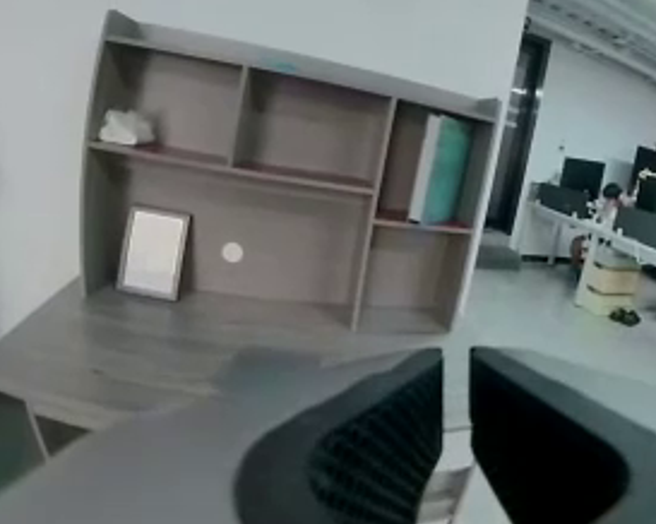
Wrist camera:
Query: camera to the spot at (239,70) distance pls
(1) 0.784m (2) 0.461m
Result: (1) 0.784m
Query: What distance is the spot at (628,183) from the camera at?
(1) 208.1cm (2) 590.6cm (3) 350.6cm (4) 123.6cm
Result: (3) 350.6cm
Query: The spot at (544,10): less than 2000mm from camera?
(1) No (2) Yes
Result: (1) No
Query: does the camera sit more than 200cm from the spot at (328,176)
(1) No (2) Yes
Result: (1) No
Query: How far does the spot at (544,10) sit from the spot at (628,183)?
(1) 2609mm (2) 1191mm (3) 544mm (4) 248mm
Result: (1) 2609mm
